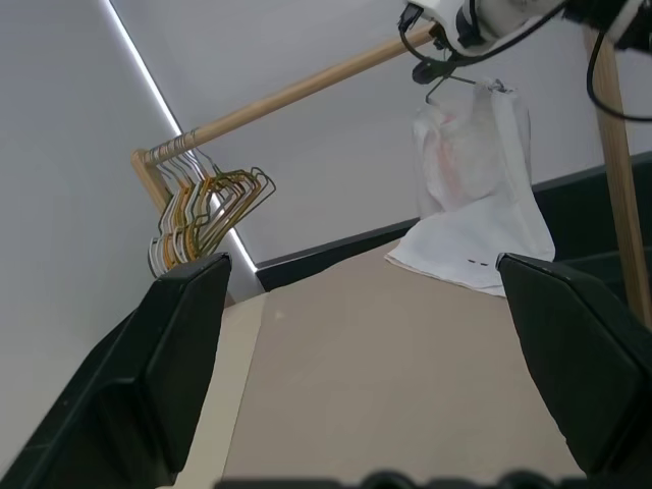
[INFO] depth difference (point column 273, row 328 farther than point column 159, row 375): 58 centimetres
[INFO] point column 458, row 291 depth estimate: 52 centimetres
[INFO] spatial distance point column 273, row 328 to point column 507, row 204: 40 centimetres
